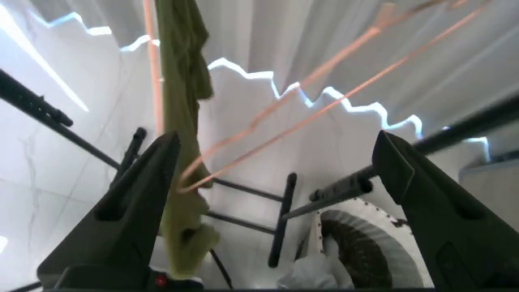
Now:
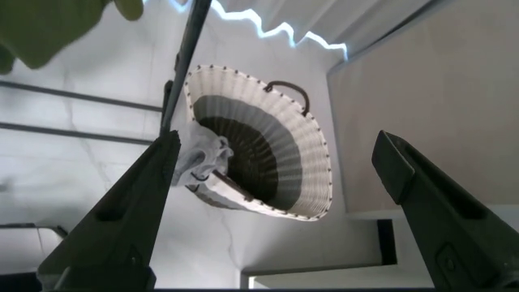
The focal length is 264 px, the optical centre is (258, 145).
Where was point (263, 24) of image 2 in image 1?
[390, 117]
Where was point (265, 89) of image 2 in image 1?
[394, 224]
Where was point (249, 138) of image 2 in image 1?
[364, 243]
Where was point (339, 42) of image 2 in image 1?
[479, 136]
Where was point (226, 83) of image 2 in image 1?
[353, 207]
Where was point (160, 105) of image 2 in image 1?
[282, 195]
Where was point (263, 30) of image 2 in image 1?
[389, 123]
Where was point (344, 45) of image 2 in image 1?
[485, 138]
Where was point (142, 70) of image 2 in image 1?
[270, 161]
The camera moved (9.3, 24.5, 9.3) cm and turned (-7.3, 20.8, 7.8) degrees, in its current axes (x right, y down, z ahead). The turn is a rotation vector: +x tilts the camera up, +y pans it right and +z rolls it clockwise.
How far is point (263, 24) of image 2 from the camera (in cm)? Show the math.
Same point in image 1: (390, 117)
Lens distortion: small
Without the rotation = (390, 117) rotated by (7.3, -20.8, -7.8) degrees = (280, 76)
Shift in y = 76 - 24 = 52 px
Pixels from centre = 76 - 145 = -69 px
Depth = (focal length × move down - pixels from centre × move ahead) / shift = (264 × 24.5 - (-69) × 9.3) / 52 = (6468 - (-641.7)) / 52 = 7109.7 / 52 = 136.7 cm
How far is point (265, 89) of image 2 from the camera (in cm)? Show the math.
Same point in image 1: (394, 224)
Lens distortion: small
Without the rotation = (394, 224) rotated by (7.3, -20.8, -7.8) degrees = (292, 171)
Shift in y = 171 - 89 = 82 px
Pixels from centre = 171 - 145 = 26 px
Depth = (focal length × move down - pixels from centre × move ahead) / shift = (264 × 24.5 - 26 × 9.3) / 82 = (6468 - 241.8) / 82 = 6226.2 / 82 = 75.9 cm
